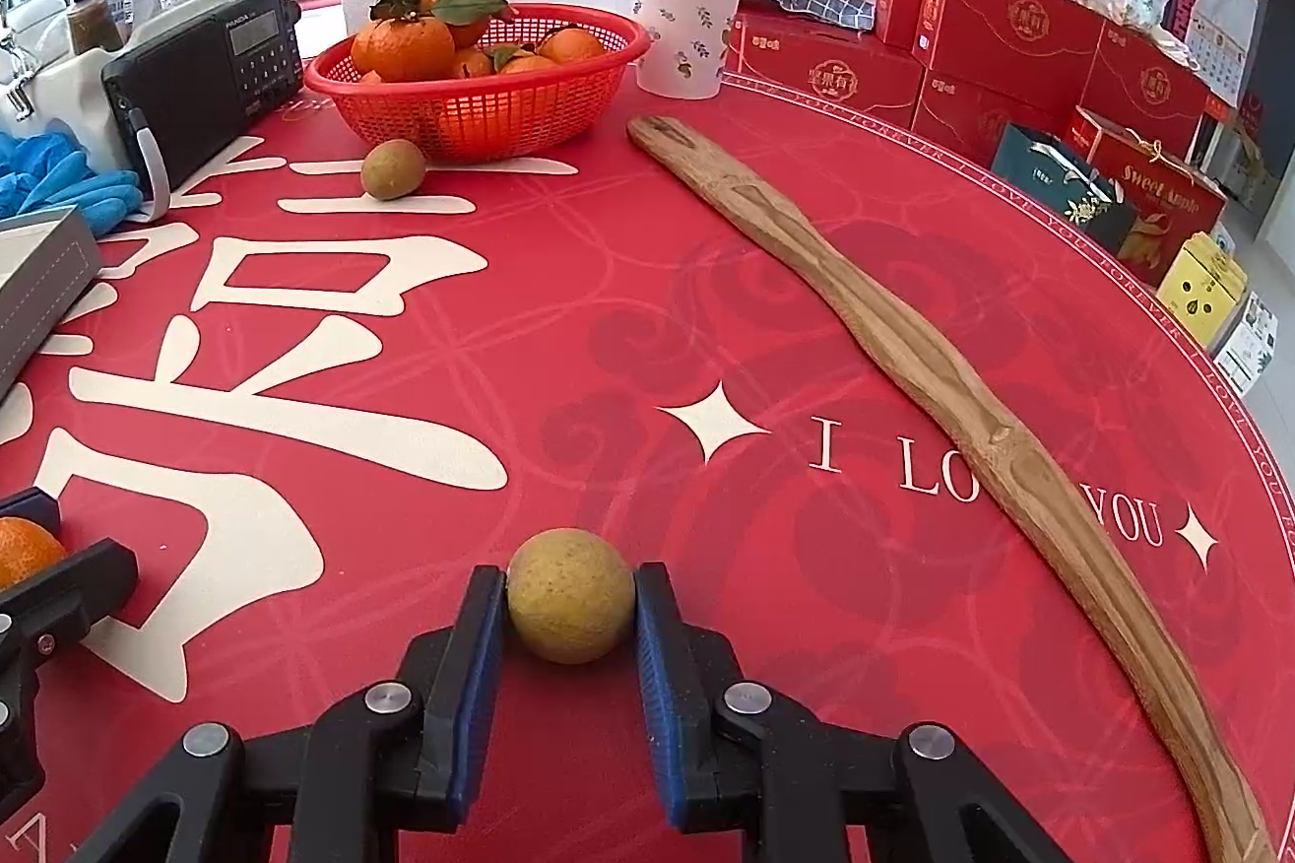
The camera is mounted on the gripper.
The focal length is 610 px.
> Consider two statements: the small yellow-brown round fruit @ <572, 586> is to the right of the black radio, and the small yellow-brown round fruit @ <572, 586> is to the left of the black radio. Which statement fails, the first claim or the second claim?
the second claim
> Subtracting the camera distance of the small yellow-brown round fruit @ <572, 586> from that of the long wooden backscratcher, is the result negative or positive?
positive
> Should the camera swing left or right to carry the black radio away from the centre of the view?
right
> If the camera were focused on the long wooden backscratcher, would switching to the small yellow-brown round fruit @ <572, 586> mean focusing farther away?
no
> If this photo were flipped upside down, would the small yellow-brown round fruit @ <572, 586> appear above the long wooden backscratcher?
yes
